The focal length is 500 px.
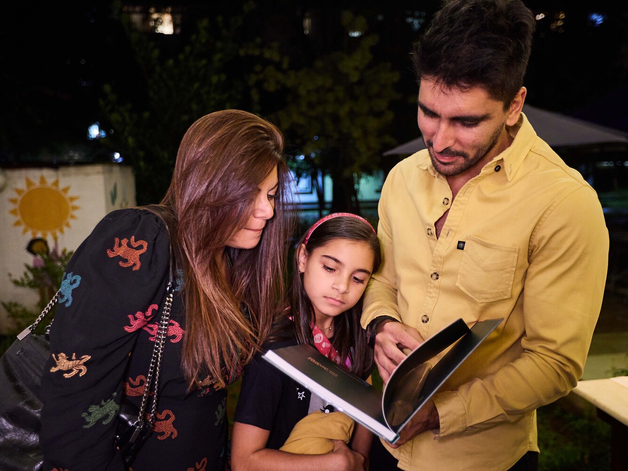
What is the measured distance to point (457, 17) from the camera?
4.60 ft

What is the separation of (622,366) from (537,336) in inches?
149

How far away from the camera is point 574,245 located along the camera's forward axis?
132 cm

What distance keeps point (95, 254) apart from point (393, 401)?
825 mm

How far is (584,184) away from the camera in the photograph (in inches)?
54.7

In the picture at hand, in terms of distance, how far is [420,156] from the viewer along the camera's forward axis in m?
1.77

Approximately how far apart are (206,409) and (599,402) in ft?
5.60

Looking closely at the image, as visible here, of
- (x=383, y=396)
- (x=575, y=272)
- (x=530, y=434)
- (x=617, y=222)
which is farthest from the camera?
(x=617, y=222)

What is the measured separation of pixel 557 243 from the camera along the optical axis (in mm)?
1344

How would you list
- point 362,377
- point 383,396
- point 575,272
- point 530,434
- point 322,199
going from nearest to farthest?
point 383,396
point 575,272
point 530,434
point 362,377
point 322,199

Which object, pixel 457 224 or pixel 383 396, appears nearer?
pixel 383 396

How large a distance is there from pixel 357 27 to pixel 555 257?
866cm

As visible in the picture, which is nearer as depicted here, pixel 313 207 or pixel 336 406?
pixel 336 406

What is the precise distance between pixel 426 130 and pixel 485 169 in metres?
0.21

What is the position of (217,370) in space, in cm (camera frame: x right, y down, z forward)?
(-29, 40, 150)

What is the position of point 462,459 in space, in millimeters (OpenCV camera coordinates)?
(459, 693, 1543)

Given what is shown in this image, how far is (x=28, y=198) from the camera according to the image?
5.55 metres

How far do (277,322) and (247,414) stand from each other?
34 cm

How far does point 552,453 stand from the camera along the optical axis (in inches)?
137

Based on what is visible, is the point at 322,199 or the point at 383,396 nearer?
the point at 383,396

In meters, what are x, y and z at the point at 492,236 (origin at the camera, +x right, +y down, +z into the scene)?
(0.52, 0.00, 1.46)

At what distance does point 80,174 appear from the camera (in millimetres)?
5550

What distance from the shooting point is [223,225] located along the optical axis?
4.89 feet
